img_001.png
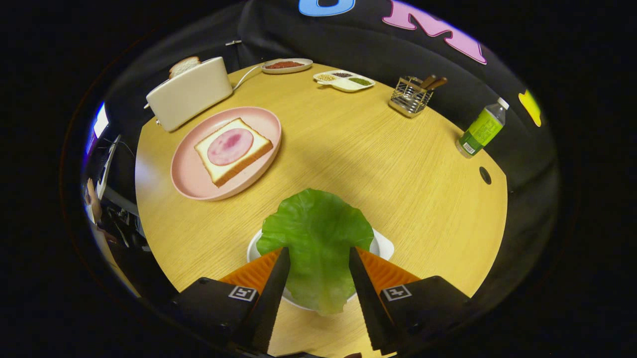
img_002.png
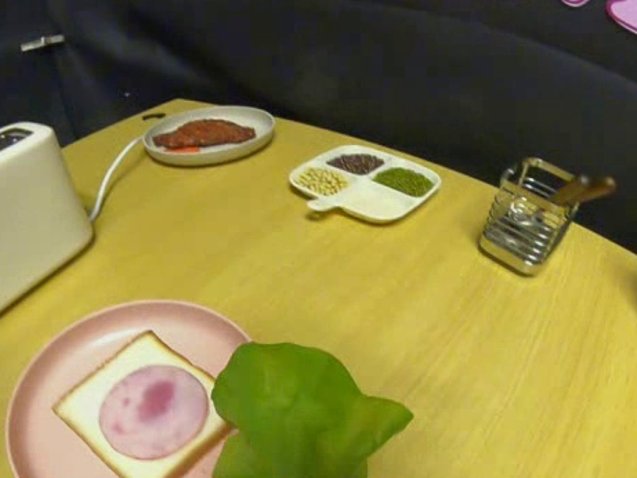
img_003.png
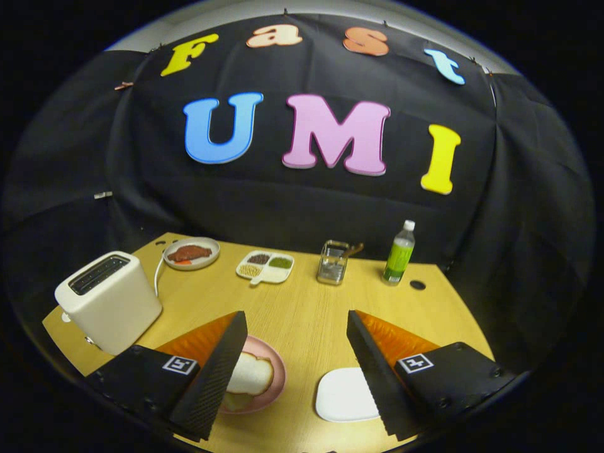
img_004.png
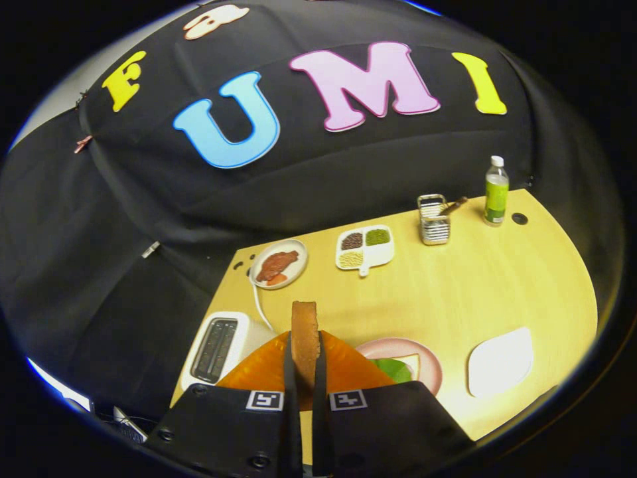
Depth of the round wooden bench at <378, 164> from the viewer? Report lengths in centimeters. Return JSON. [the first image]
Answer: {"estimate_cm": 24.5}
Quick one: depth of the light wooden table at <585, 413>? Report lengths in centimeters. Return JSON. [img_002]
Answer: {"estimate_cm": 28.7}
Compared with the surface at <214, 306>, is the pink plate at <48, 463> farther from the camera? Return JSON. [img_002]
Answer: {"estimate": false}
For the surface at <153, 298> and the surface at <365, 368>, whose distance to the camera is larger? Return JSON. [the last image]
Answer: {"estimate": "surface at <153, 298>"}
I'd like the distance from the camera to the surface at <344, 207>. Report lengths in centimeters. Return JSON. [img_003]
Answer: {"estimate_cm": 68.7}
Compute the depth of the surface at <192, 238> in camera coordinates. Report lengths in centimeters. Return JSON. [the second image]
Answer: {"estimate_cm": 47.9}
